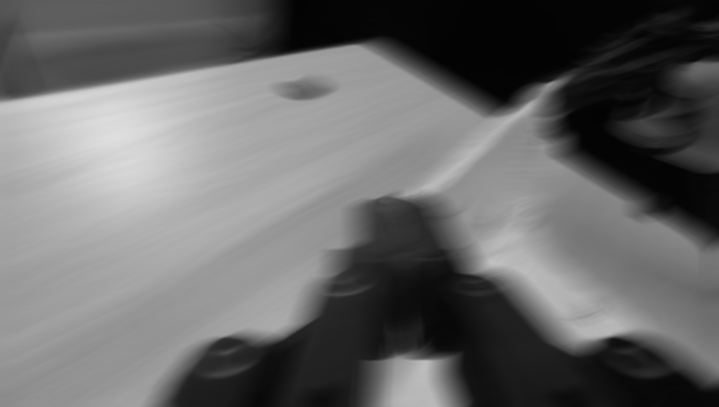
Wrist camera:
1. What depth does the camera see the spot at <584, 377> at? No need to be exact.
46 mm
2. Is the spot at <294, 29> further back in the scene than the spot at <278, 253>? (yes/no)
yes
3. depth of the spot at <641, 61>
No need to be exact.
263 mm
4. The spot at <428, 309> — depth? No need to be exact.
74 mm
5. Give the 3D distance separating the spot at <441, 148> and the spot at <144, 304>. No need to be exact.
356 mm
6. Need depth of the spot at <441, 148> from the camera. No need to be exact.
459 mm
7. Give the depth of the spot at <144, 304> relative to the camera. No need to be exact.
227 mm
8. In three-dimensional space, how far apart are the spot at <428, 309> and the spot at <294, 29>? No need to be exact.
1437 mm
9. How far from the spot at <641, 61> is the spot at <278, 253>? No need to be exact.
301 mm
